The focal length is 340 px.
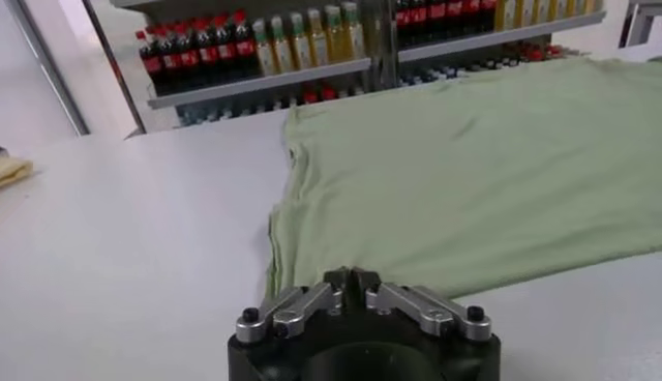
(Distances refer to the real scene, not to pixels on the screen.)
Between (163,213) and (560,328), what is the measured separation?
0.317 meters

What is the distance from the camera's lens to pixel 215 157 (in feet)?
1.341

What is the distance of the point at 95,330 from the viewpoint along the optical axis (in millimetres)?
216

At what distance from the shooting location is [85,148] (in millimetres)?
517

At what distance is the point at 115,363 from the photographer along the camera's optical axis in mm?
193

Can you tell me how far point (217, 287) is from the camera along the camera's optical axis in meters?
0.231

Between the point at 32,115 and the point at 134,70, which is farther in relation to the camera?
the point at 32,115

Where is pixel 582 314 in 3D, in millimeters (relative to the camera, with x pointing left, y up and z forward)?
(-134, -63, 179)

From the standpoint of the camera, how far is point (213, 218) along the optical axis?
299 mm

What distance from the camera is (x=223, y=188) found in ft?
1.122

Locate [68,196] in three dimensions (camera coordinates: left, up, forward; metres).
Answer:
(0.298, 0.000, 0.384)

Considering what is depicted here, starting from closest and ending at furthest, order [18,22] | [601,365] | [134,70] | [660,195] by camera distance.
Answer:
[601,365]
[660,195]
[134,70]
[18,22]

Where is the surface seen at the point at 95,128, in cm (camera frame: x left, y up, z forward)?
(141.3, 40.2, 202.9)

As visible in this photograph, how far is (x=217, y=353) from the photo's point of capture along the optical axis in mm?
189

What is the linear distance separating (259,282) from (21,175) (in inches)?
17.61

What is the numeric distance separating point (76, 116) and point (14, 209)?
1979mm

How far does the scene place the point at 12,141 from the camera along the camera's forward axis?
1.966 metres

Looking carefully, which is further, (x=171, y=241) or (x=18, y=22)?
(x=18, y=22)

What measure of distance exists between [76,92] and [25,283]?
7.029 ft

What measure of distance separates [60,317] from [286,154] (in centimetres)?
24.2

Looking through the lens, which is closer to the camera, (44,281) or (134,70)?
(44,281)

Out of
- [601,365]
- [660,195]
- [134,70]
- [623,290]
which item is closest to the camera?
[601,365]

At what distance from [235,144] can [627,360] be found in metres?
0.405
